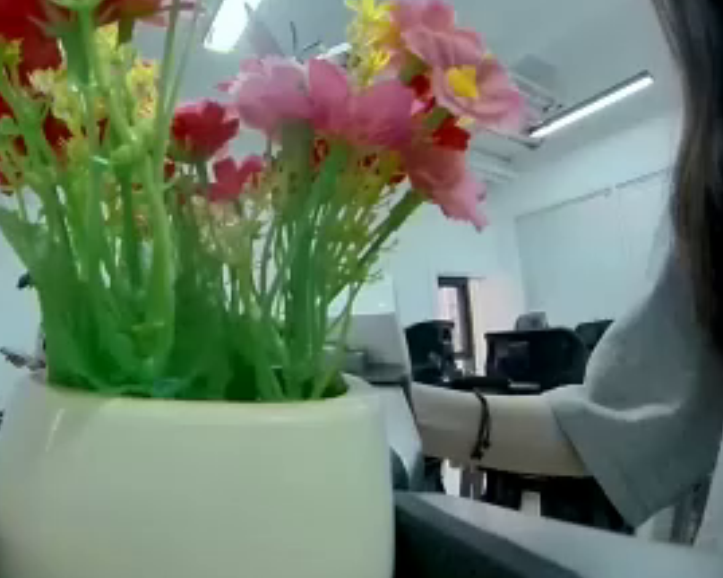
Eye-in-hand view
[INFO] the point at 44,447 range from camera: 6 cm
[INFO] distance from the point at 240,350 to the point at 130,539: 5 cm
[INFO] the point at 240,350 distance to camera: 9 cm
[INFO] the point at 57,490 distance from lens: 5 cm
